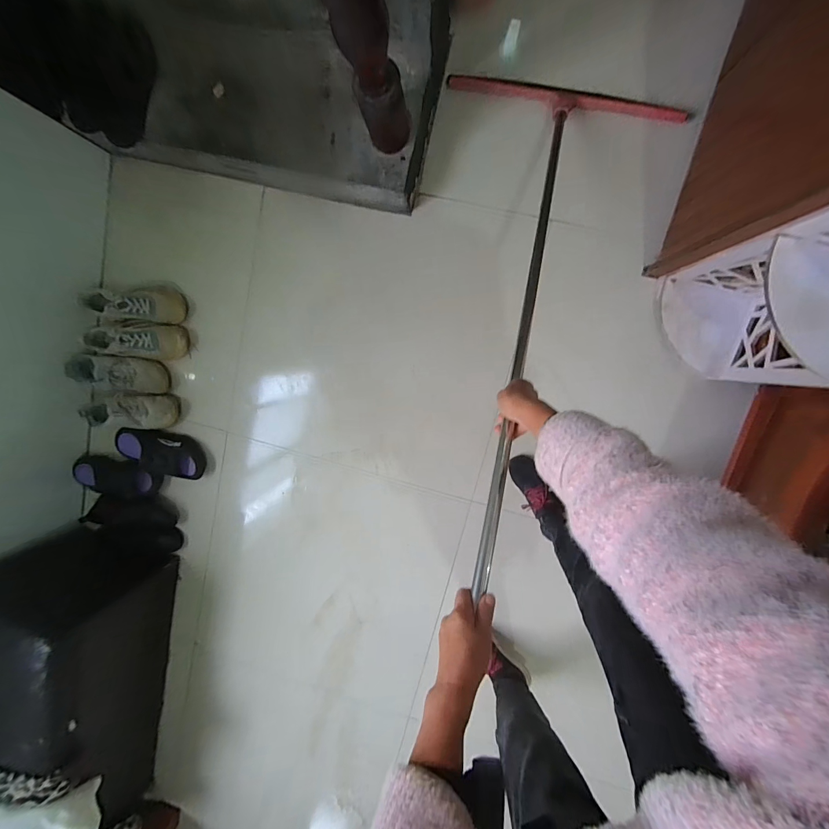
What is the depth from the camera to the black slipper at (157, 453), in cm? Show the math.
Opposite edges: (114, 443), (210, 462)
Actual size across the line of sight ≈ 27.7 cm
Size in pixels = sqrt((210 - 114)^2 + (462 - 443)^2) = 98 px
Focal length ≈ 350 px
Depth = focal length * actual size / size in pixels = 350 * 27.7 / 98 = 98.9 cm
